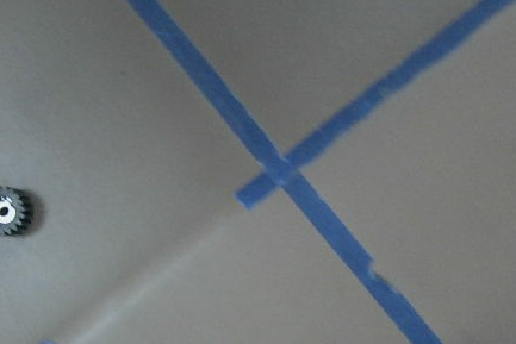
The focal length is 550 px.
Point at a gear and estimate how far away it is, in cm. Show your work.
Position in the image: (7, 210)
Edges: (7, 187), (7, 235)
Apparent span = 235 − 187 = 48 px
Real span ≈ 2.1 cm
Distance from the camera = focal length × real span / apparent span = 550 × 2.1 / 48 = 24.1 cm
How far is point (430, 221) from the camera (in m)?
0.230
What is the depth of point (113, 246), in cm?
24.3
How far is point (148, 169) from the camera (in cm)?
24.1
